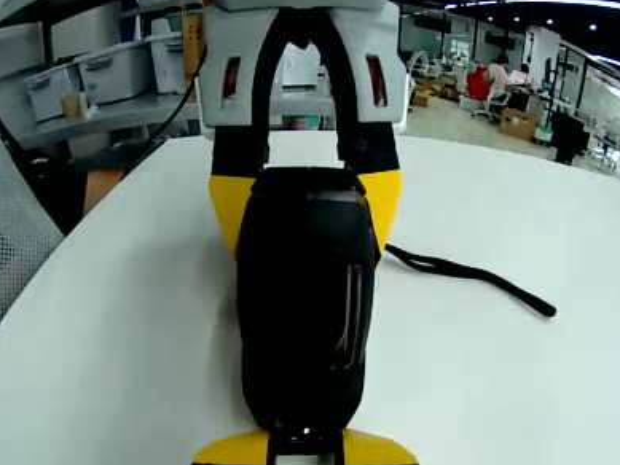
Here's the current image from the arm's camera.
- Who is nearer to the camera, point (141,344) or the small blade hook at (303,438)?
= small blade hook at (303,438)
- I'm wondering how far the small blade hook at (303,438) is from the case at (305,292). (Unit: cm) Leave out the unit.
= 5.0
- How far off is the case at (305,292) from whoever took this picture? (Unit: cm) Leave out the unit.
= 9.4
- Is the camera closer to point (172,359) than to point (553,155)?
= Yes.
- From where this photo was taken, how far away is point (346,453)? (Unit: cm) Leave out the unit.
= 8.0
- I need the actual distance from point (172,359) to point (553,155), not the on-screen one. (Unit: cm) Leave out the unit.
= 463.5
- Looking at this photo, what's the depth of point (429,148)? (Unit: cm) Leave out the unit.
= 43.2
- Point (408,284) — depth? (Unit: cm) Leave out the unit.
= 19.6
